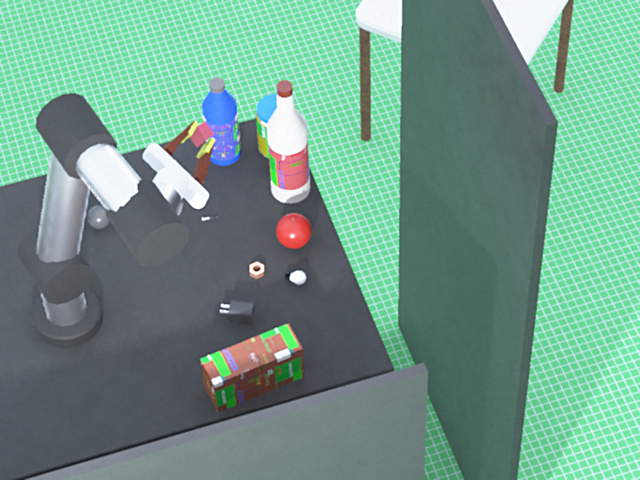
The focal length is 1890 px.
Operator: What's the distance to the bottle at (288, 148) from the camera position?
Robot: I'd say 355 cm.
Operator: depth from camera for the box at (253, 367)
Robot: It's roughly 334 cm from the lens.
Operator: Which is the more faraway one, the surface at (440, 69) or the surface at (322, 186)?
Robot: the surface at (322, 186)
Operator: Estimate the distance that separates the surface at (326, 198) and the bottle at (288, 148).
Robot: Just about 130 cm.
Operator: Estimate how far from the lens the plug at (240, 312) is.
Robot: 349 cm or so.
Operator: If I'm looking through this camera, how far away is the surface at (248, 370)?
Robot: 334 cm from the camera.
Operator: Of the surface at (80, 334) and the surface at (389, 256), which lies nearer to the camera?
Robot: Pretty sure it's the surface at (80, 334).
Operator: I need to know: is the surface at (326, 198) over 210 cm from the camera?
Robot: yes
